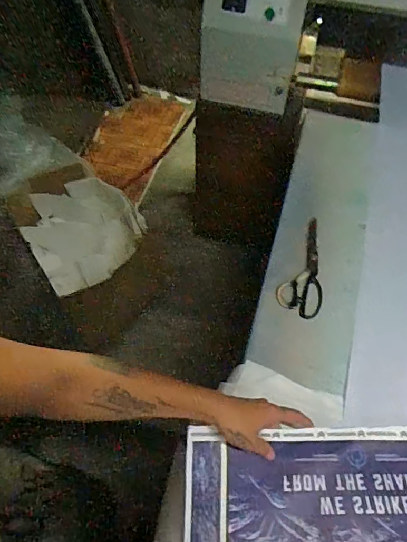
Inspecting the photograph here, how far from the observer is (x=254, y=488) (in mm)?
588

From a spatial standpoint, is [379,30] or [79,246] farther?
[79,246]

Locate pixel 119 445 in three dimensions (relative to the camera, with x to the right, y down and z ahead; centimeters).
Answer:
(-11.1, 23.1, 56.2)

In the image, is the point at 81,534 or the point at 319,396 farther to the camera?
the point at 319,396

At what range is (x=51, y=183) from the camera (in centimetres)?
139.2

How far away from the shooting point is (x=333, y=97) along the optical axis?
1.28m

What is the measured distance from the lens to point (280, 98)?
120.2 centimetres

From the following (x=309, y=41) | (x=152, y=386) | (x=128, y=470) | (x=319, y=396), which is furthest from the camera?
(x=309, y=41)

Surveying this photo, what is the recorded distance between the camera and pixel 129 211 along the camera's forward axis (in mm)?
1375

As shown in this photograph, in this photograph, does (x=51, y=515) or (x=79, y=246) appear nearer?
(x=51, y=515)

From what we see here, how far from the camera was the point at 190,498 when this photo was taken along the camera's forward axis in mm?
562

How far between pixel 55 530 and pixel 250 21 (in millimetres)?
1139

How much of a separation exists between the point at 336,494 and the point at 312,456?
58 mm

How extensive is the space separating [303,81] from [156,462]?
3.533 ft

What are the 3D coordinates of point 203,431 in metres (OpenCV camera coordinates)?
(0.000, 0.224, 0.591)

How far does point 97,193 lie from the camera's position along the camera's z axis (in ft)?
4.53

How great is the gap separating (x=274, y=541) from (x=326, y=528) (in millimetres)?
73

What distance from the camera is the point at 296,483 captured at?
602 mm

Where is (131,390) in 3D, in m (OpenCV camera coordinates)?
(-0.084, 0.140, 0.494)

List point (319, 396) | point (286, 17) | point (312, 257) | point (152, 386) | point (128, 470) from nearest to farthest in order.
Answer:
point (152, 386) → point (128, 470) → point (319, 396) → point (312, 257) → point (286, 17)

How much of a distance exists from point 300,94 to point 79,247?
83.4 centimetres

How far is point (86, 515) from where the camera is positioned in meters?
0.56

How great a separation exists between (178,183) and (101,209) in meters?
0.61
